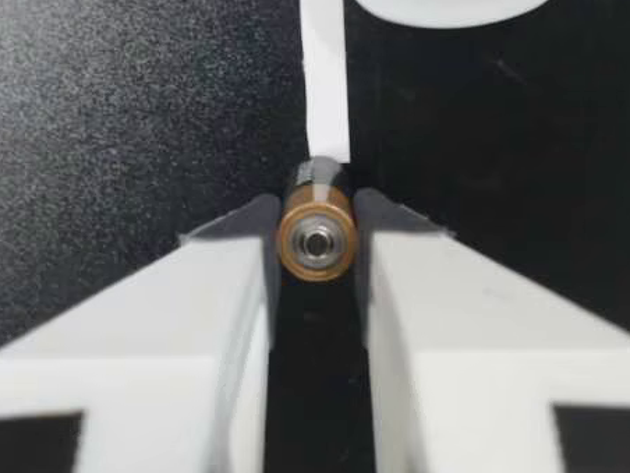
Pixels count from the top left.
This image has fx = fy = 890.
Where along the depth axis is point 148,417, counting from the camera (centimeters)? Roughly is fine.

6 centimeters

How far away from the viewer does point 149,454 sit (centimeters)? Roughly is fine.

6 centimeters

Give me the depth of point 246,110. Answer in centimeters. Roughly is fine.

19 centimeters

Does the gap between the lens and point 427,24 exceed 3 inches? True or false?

true

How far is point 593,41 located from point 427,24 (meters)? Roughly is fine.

0.04 meters

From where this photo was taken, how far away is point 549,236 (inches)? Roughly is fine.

8 inches

